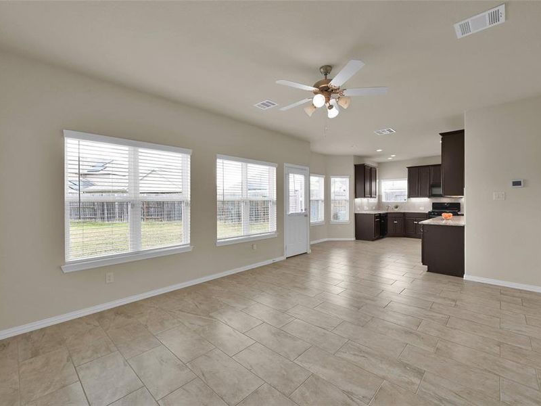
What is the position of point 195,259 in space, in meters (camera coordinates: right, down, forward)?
(-1.19, 0.90, 4.16)

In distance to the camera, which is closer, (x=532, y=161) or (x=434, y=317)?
(x=434, y=317)

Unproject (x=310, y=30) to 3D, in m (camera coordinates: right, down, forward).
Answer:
(0.34, -1.50, 2.29)

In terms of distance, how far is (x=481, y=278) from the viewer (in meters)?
4.23

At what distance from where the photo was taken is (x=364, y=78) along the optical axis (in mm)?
3157

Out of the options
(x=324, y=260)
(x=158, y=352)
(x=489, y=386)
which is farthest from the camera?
(x=324, y=260)

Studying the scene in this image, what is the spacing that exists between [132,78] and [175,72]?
0.60m

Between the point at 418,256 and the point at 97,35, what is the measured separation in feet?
22.9

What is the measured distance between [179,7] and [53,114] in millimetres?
1947

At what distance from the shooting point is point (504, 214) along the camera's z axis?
4036 millimetres

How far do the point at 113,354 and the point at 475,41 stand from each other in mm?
4337

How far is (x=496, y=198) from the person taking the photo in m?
4.10

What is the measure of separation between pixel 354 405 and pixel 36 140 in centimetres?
377

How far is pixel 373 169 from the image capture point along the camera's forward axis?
9443 millimetres

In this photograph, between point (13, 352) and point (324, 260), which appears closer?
point (13, 352)

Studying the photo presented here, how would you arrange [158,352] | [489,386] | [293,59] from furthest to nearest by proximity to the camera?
[293,59], [158,352], [489,386]

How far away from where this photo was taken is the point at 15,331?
2.62 meters

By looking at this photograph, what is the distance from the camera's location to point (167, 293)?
375 cm

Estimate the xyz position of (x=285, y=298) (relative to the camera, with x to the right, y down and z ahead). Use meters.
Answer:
(0.21, 1.30, 3.58)

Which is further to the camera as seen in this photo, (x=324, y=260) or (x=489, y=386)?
(x=324, y=260)

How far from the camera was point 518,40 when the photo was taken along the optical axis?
245cm

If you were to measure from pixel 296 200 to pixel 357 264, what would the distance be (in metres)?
1.98

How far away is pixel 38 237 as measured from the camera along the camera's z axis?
9.09ft
